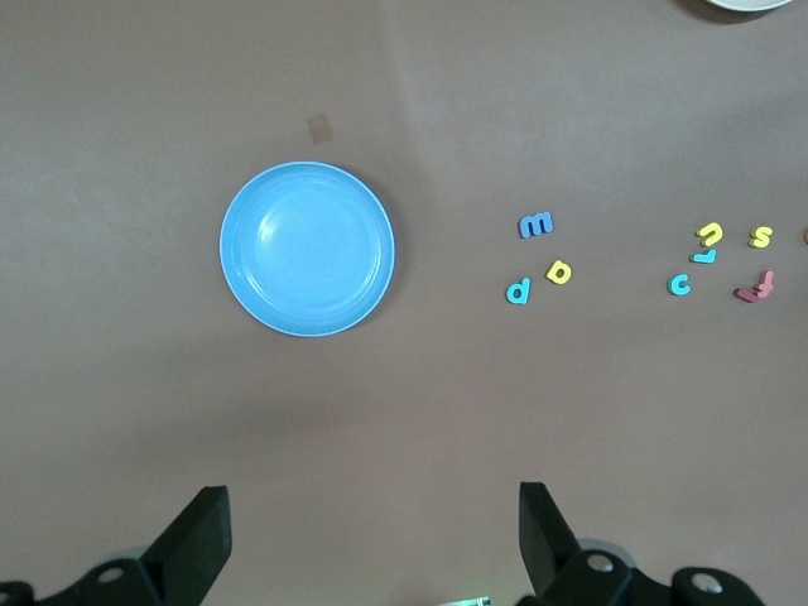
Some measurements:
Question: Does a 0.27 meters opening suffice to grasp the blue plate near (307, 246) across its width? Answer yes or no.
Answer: Yes

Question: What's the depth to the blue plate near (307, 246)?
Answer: Approximately 0.567 meters

